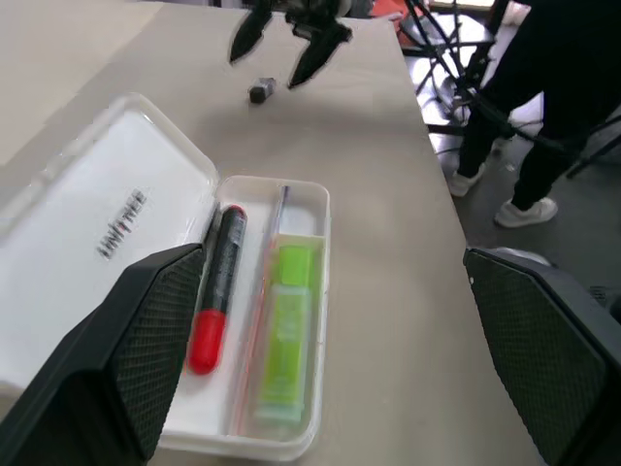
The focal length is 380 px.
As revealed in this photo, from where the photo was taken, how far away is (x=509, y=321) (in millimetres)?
81

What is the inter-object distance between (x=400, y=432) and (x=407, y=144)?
275mm

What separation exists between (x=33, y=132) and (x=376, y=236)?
0.34 metres

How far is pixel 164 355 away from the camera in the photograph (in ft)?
0.24

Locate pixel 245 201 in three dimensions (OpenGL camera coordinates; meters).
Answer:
(-0.050, 0.026, -0.298)

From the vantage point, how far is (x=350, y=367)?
21.7cm

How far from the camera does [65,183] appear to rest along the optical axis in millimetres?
195

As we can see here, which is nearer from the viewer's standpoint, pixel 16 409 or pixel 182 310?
pixel 16 409

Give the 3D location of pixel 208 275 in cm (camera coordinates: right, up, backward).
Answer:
(-6.3, -2.5, -23.6)

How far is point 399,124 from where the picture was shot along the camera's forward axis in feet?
1.34

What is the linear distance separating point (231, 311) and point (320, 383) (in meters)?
0.07

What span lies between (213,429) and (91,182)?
0.15m

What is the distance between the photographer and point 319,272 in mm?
249

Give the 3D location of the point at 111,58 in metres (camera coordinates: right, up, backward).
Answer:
(-0.252, 0.223, -0.479)

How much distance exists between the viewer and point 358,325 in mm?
236

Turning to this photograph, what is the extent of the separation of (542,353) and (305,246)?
200 millimetres

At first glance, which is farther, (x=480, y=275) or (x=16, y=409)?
(x=480, y=275)

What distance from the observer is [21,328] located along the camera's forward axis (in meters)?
0.15

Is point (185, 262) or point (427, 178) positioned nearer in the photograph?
point (185, 262)

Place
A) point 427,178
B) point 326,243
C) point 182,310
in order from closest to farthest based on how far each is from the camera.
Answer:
1. point 182,310
2. point 326,243
3. point 427,178

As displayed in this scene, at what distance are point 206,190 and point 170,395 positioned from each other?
22.5 centimetres

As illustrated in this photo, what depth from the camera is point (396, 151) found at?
1.220 feet

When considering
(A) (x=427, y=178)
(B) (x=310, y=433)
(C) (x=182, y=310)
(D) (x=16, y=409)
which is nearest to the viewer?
(D) (x=16, y=409)
